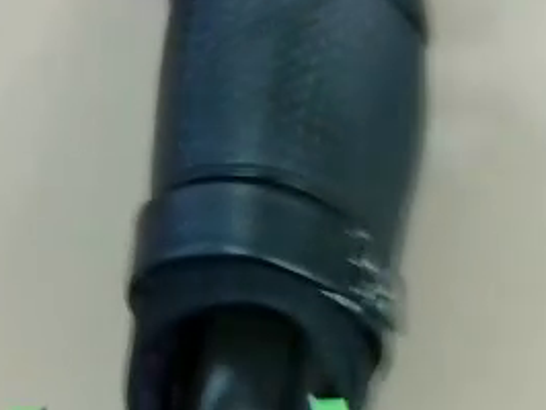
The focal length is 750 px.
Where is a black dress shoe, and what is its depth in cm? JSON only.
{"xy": [288, 126], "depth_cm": 20.3}
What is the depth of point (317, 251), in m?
0.192
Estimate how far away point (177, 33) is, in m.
0.225
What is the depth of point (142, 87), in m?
0.272
